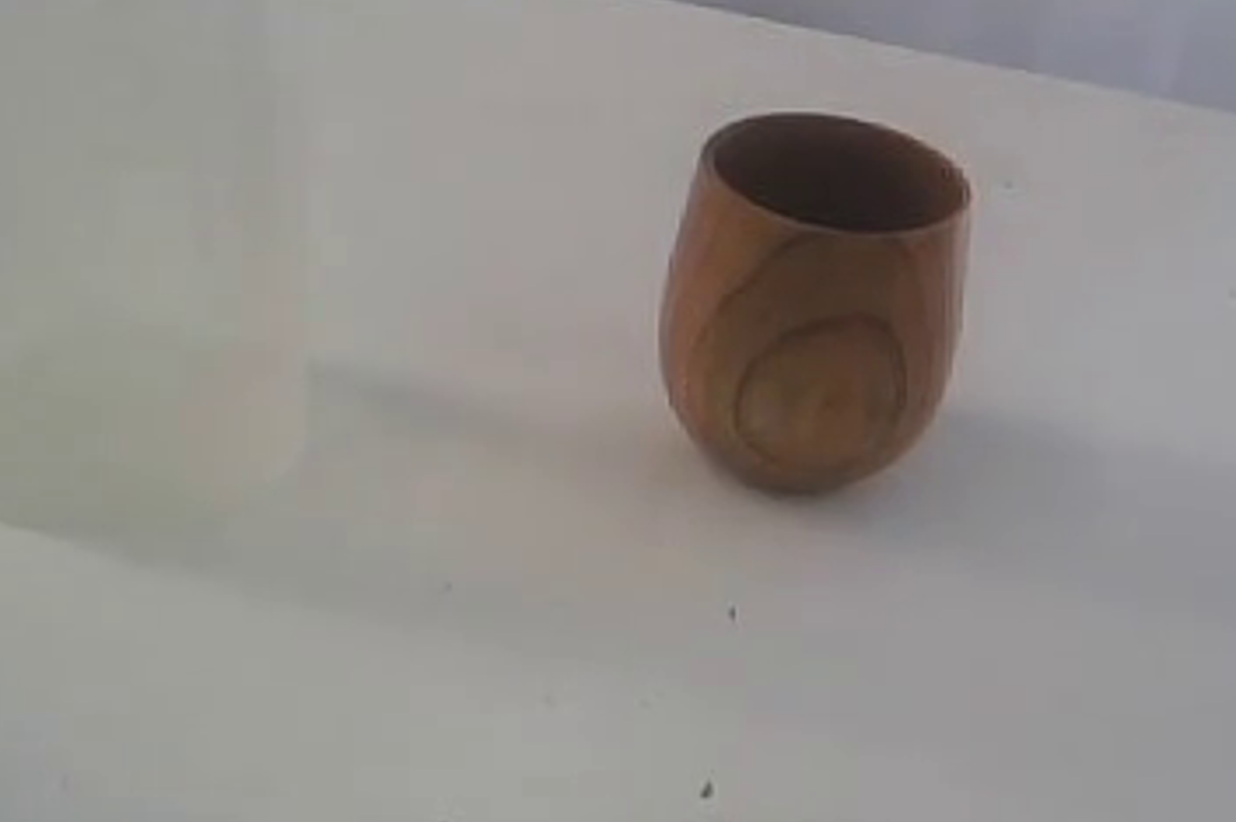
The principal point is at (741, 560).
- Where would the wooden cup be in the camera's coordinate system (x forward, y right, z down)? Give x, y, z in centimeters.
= [39.1, 1.6, -5.6]
